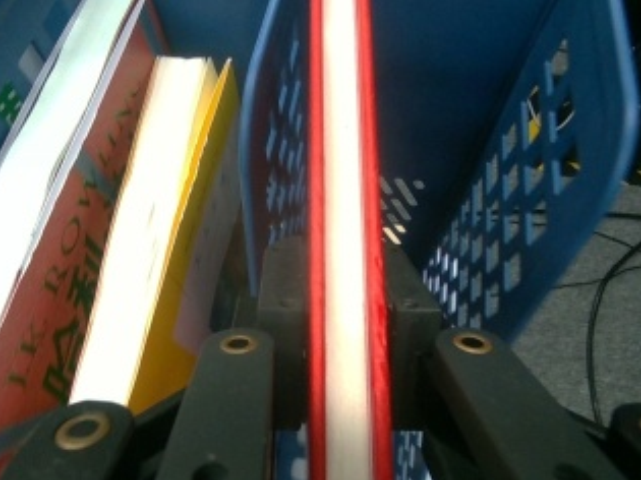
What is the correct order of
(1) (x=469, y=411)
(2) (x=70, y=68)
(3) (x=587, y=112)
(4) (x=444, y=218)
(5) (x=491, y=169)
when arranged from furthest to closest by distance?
(4) (x=444, y=218) → (5) (x=491, y=169) → (2) (x=70, y=68) → (3) (x=587, y=112) → (1) (x=469, y=411)

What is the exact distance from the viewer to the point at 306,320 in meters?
0.078

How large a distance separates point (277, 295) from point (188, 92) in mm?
113

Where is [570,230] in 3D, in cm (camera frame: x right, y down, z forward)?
(6.2, -0.2, 11.4)

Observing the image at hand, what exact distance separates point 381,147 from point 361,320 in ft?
0.547

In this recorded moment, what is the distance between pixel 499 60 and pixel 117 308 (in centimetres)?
16.1

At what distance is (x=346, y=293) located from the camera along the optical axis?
0.252 feet

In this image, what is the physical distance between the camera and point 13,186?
0.396 ft

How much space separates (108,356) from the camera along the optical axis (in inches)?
4.74

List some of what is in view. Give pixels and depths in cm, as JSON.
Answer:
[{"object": "red book", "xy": [346, 202], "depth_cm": 8.1}]

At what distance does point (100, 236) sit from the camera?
0.147 m

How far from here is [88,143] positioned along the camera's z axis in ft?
0.439

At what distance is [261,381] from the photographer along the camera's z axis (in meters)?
0.062

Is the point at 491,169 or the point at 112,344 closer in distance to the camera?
the point at 112,344

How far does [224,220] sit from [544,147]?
12.5 cm

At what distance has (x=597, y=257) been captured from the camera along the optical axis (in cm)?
105.9

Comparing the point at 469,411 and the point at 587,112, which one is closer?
the point at 469,411

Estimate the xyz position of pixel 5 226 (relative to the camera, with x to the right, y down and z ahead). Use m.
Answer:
(-0.087, -0.004, 0.115)
